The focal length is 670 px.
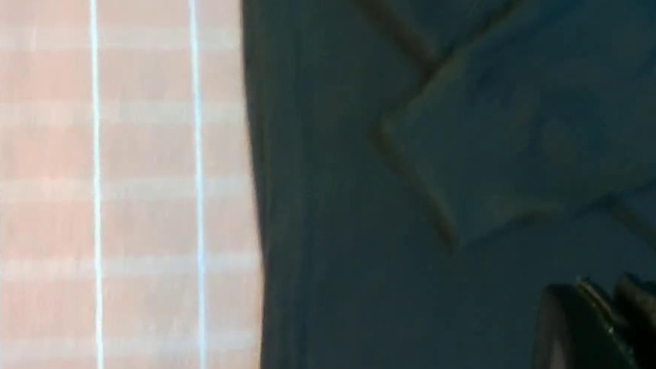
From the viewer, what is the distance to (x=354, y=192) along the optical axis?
1.130 feet

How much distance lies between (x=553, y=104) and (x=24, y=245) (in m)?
0.275

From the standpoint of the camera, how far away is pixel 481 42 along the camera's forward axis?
35.1 centimetres

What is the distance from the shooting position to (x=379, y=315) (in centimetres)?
34.4

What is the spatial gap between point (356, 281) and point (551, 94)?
0.470 ft

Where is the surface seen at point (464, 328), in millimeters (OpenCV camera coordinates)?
(70, 74, 347)

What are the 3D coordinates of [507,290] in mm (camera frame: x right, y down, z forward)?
(94, 55, 350)

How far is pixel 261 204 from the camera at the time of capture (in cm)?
34.1

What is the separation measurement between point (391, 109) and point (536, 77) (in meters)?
0.081

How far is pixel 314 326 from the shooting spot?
1.119 feet

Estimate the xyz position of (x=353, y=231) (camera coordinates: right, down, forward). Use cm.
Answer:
(1.3, 2.4, 34.4)

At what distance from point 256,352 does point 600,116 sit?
0.218 meters

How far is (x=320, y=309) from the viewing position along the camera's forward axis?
341mm

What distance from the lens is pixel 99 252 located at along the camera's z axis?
33.3cm

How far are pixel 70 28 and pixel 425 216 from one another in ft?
0.657

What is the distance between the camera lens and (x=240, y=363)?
0.337 metres

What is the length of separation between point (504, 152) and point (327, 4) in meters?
0.120

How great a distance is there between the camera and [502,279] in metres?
0.350
